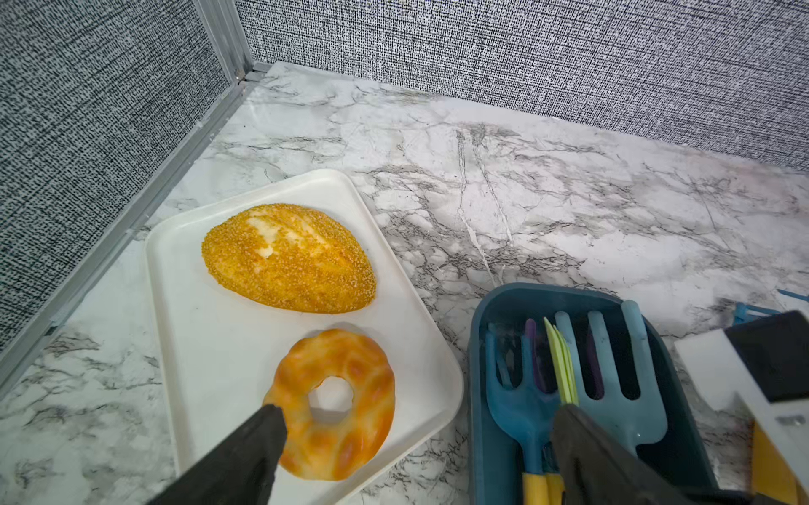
Want to know: the white tray seen at x=226, y=339 or the dark teal storage box seen at x=515, y=302, nearer the gripper tips?
1) the white tray
2) the dark teal storage box

2)

Which side would I find the glazed doughnut seen at x=327, y=451 on relative to my fingers, left or right?
1) left
2) right

1)

Along the tool's pointing axis, how far past the tip is the glazed doughnut seen at x=327, y=451?
1) 0.060 m
2) 0.032 m

1)

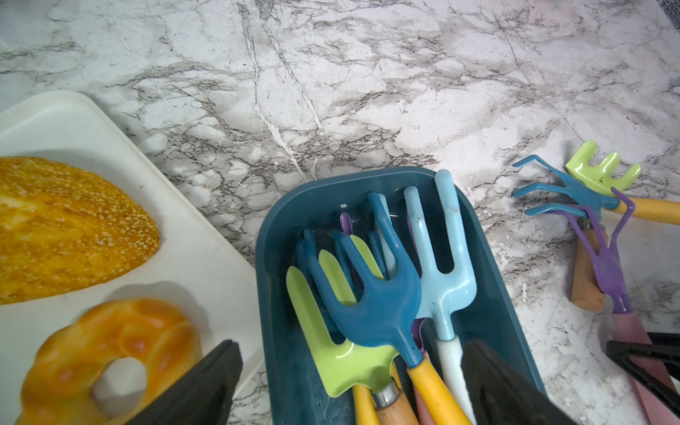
Want to know: the dark teal storage box seen at x=312, y=205 or the white tray seen at x=197, y=273, nearer the gripper tips?
1) the dark teal storage box
2) the white tray

1)

Which side would I find the glazed doughnut seen at x=145, y=329 on relative to my fingers, left or right?
1) left
2) right

1)

Along the tool's pointing axis, how far past the tip is the glazed doughnut seen at x=145, y=329?
1) 0.105 m
2) 0.049 m

2)

